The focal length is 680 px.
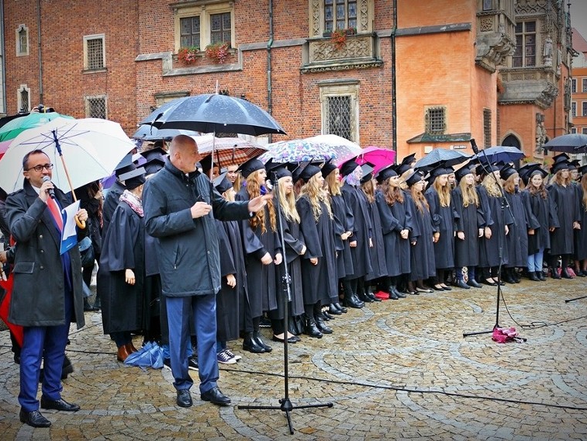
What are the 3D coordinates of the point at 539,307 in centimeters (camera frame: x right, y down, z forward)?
(401, 141, 1115)

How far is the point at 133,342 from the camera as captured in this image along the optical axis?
345 inches

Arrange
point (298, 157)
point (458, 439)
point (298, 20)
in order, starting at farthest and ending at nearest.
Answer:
point (298, 20) > point (298, 157) > point (458, 439)

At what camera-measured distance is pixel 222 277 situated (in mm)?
7720

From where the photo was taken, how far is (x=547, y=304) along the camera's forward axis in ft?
37.2

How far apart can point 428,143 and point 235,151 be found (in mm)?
17497

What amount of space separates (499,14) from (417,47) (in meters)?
3.38

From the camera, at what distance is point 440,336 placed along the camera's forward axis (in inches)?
352

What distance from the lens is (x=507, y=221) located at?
13.9 m

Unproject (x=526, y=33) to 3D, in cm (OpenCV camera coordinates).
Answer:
(1257, -1005, 3679)

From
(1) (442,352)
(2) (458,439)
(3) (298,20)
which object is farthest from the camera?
(3) (298,20)

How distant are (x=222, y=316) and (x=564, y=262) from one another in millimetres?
9792

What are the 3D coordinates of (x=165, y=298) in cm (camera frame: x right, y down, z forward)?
(-127, 77, 670)

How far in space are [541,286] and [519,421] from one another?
27.5ft

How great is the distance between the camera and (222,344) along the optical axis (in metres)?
7.84

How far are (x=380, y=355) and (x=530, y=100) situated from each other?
29.9m

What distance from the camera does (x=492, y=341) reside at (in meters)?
8.63

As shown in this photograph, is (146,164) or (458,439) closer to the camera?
(458,439)

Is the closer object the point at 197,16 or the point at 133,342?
the point at 133,342

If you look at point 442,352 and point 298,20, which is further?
point 298,20

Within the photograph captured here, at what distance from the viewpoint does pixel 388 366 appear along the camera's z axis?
751 centimetres

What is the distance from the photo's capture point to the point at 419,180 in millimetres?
13004

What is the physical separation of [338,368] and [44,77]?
2811 centimetres
